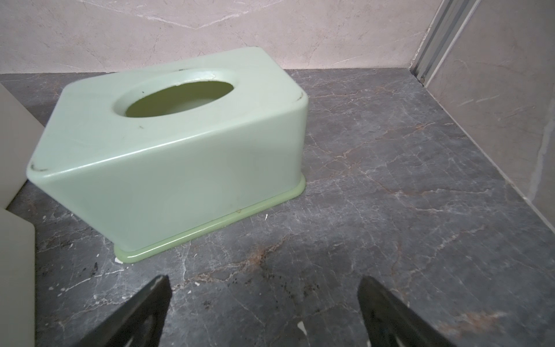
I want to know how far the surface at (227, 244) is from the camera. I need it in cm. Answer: 17.8 centimeters
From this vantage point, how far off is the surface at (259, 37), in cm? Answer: 36.1 centimeters
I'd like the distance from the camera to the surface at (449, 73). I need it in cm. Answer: 34.1 centimeters
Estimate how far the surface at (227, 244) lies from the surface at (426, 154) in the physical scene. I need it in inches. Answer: 10.0 inches
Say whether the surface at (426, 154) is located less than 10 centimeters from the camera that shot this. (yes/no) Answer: no
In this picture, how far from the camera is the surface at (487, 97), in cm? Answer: 28.7 centimeters
